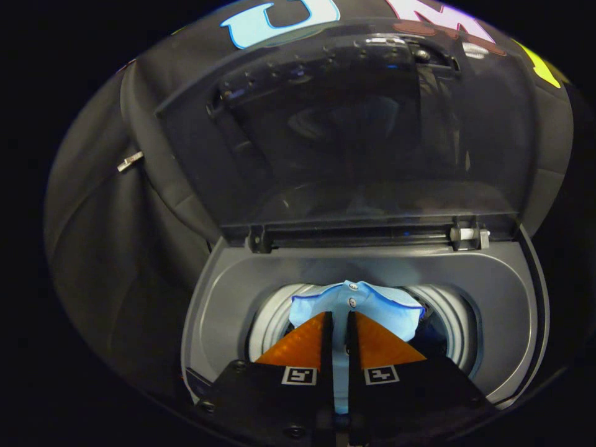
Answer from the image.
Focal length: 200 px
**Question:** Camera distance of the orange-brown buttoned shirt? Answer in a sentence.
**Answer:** There isn't an orange-brown buttoned shirt in this view.

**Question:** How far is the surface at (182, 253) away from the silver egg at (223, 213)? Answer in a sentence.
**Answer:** I can't tell, because I don't see any silver egg.

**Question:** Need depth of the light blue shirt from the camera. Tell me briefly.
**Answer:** About 5.1 in from the camera.

